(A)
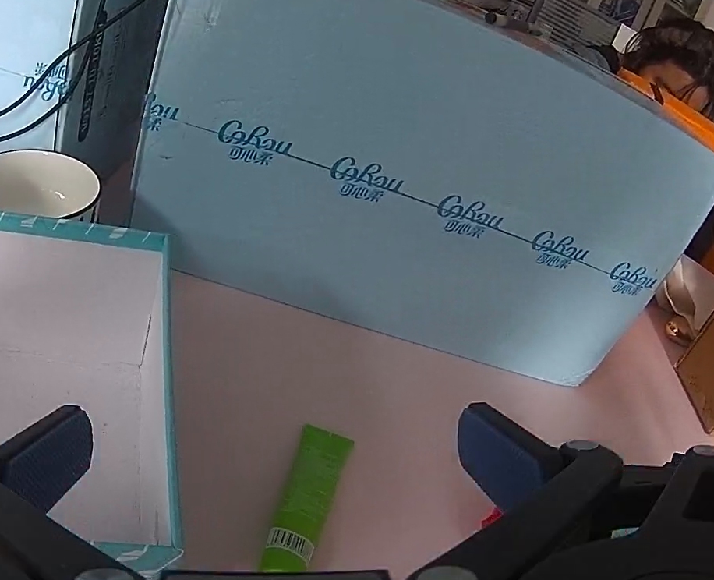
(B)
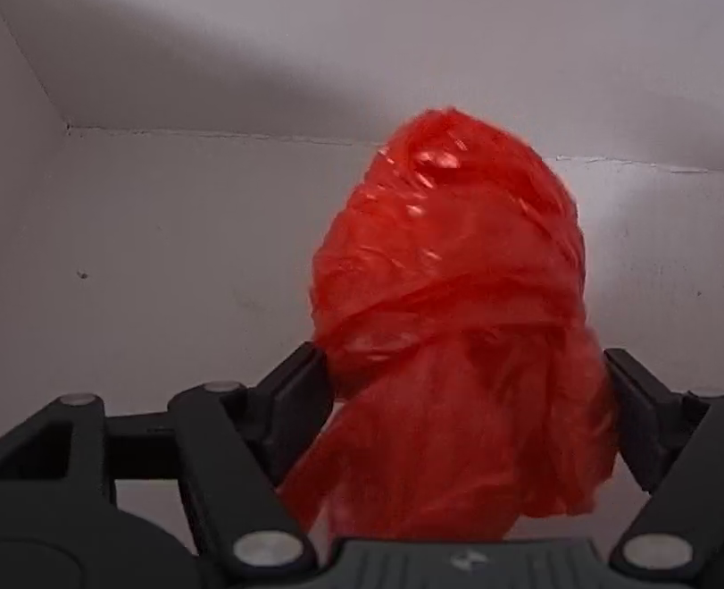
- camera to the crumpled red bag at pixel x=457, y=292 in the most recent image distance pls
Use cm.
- about 10.5 centimetres
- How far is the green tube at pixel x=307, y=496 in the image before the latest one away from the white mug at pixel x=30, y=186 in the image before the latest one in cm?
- about 31.4 centimetres
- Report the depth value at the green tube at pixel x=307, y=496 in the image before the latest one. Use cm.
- about 35.1 centimetres
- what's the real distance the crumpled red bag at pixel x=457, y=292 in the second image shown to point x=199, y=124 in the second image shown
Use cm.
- about 19.3 centimetres
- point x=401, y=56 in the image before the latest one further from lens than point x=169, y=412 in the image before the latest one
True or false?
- true
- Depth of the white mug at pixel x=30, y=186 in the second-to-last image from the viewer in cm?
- about 40.4 centimetres
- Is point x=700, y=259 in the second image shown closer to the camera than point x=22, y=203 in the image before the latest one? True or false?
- true
